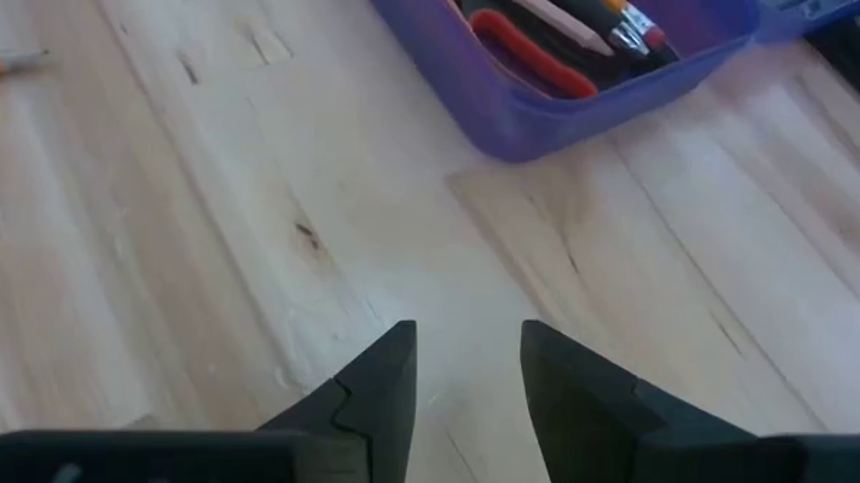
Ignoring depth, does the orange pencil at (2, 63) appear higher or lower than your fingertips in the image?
higher
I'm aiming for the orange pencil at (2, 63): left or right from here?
left
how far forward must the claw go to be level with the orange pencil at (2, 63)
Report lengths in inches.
2.5in
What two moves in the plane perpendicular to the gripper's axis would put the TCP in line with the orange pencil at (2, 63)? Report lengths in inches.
left by 5.8in, up by 2.4in
